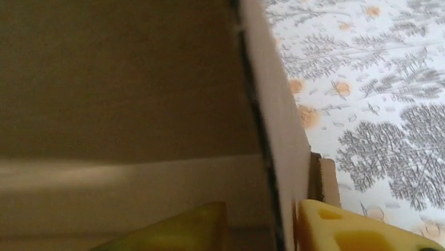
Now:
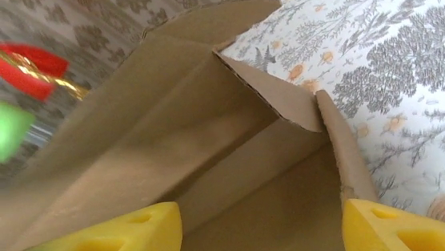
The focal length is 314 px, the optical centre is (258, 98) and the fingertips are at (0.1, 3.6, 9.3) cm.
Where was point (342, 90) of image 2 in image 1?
[355, 143]
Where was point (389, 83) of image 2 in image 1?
[431, 167]
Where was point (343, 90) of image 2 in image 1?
[357, 144]
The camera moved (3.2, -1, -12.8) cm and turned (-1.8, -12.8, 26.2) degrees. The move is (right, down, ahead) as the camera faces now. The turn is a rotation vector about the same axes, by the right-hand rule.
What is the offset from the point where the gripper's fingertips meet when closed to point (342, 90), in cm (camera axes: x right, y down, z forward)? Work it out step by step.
Same point in image 1: (355, 143)
Lens distortion: small
Corrected for the turn = (355, 143) rotated by (1.8, 12.8, -26.2) degrees = (445, 68)
Parallax in x = 445 - 342 = 103 px
Pixels from centre = 445 - 258 = 187 px
Depth = (focal length * move right - pixels from centre * move ahead) / parallax = (314 * 3.2 - 187 * (-12.8)) / 103 = (1004.8 - (-2393.6)) / 103 = 3398.4 / 103 = 33.0 cm
Right of the camera = (x - centre x) * depth / focal length = (342 - 258) * 33.0 / 314 = 8.8 cm
Down from the camera = (y - centre y) * depth / focal length = (90 - 98) * 33.0 / 314 = -0.8 cm
Offset = (right, down, depth) - fingertips = (8.8, -0.8, 33.0) - (0.1, 3.6, 9.3) = (8.7, -4.4, 23.7) cm
Between the fingers? no
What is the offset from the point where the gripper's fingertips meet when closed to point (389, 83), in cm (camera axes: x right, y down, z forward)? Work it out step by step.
Same point in image 1: (431, 167)
Lens distortion: small
Corrected for the turn = (431, 167) rotated by (1.8, 12.8, -26.2) degrees = (548, 53)
Parallax in x = 548 - 389 = 159 px
Pixels from centre = 548 - 258 = 290 px
Depth = (focal length * move right - pixels from centre * move ahead) / parallax = (314 * 3.2 - 290 * (-12.8)) / 159 = (1004.8 - (-3712)) / 159 = 4716.8 / 159 = 29.7 cm
Right of the camera = (x - centre x) * depth / focal length = (389 - 258) * 29.7 / 314 = 12.4 cm
Down from the camera = (y - centre y) * depth / focal length = (83 - 98) * 29.7 / 314 = -1.4 cm
Offset = (right, down, depth) - fingertips = (12.4, -1.4, 29.7) - (0.1, 3.6, 9.3) = (12.3, -5.0, 20.4) cm
Between the fingers? no
